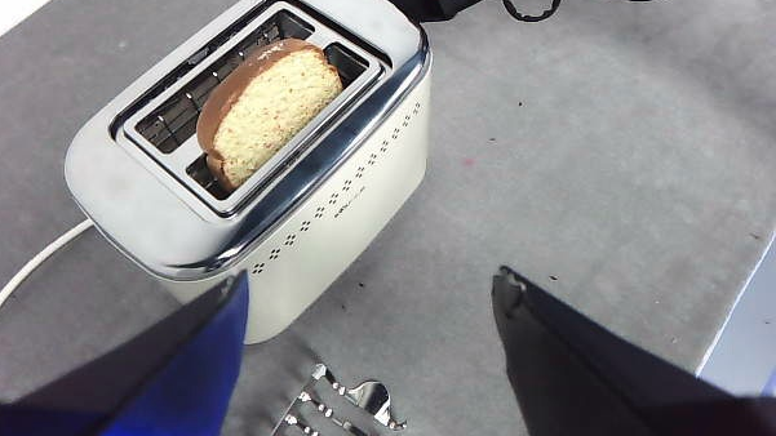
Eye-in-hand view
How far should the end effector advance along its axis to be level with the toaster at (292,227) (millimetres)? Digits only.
224
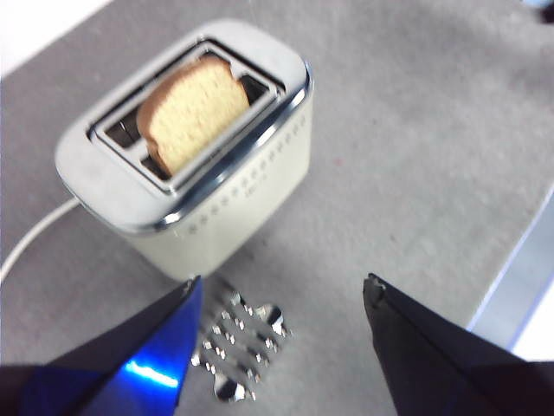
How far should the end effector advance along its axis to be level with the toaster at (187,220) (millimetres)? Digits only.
212
